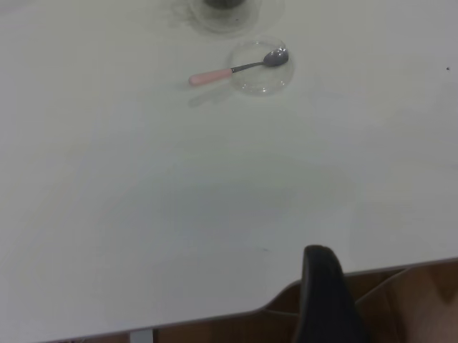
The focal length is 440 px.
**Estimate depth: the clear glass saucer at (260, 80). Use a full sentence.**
Looking through the camera, the clear glass saucer at (260, 80) is about 57.0 cm away.

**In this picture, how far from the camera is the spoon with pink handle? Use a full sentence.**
Relative to the camera, the spoon with pink handle sits at a depth of 57.8 cm.

